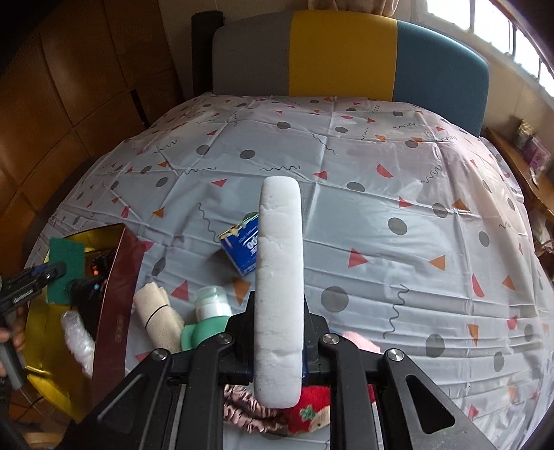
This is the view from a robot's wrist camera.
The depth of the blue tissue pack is 24 cm.
